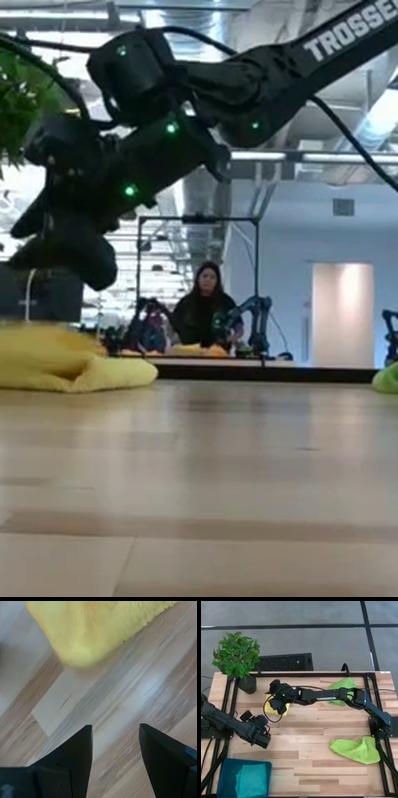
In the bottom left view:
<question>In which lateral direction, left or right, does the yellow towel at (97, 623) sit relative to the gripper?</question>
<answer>left</answer>
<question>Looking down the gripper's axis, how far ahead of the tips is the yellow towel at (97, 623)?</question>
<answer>approximately 10.1 centimetres</answer>
